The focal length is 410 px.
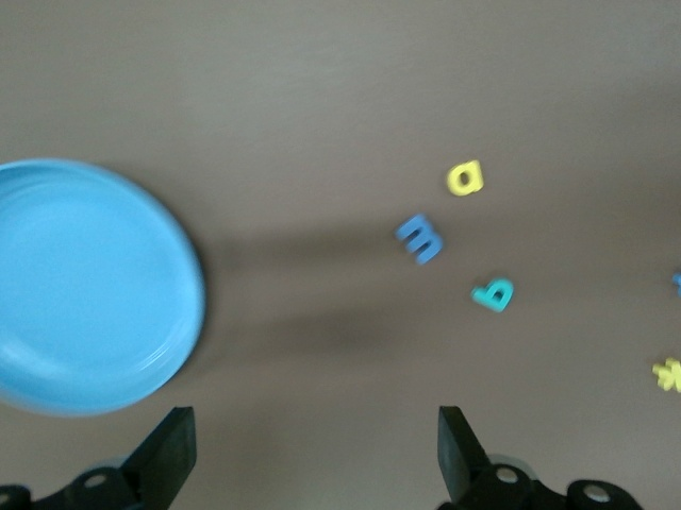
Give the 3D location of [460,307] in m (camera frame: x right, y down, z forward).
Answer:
(0.102, 0.042, 0.363)

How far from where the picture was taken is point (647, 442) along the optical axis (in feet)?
1.36

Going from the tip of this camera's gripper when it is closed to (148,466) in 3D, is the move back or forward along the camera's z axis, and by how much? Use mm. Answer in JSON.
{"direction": "back", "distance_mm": 49}

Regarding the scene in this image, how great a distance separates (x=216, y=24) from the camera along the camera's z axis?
0.963 ft

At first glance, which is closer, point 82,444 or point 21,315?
point 21,315

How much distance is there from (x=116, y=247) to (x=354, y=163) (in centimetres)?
19.7

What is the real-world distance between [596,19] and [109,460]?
0.55 metres

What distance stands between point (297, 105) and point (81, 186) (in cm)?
17.1

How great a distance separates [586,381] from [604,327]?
2.22 inches

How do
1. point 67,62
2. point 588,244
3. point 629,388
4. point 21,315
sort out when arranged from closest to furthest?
1. point 67,62
2. point 21,315
3. point 588,244
4. point 629,388

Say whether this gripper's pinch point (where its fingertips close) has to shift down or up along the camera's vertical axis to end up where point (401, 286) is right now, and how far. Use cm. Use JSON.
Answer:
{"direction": "up", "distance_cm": 3.9}

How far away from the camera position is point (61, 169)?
291 millimetres

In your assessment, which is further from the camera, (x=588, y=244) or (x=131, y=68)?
(x=588, y=244)

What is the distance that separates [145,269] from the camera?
32.4cm

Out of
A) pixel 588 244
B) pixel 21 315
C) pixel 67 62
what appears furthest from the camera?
pixel 588 244

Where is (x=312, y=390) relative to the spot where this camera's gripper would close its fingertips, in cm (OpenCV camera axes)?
(-1.8, 5.6, 20.6)

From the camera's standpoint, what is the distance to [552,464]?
0.41 m

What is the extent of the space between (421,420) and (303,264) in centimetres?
18.8

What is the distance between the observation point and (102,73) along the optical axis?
29.5cm

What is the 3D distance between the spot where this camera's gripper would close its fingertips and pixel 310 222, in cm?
19.3

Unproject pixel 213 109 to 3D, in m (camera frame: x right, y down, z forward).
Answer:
(-0.098, -0.112, 0.307)

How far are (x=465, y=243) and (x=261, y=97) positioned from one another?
0.20 m

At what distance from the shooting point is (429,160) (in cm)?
32.9

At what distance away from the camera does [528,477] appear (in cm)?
10.4

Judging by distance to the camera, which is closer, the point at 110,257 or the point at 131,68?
the point at 131,68

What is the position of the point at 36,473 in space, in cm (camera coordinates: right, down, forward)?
(-27.6, 19.3, 36.9)

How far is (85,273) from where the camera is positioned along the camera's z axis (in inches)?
12.72
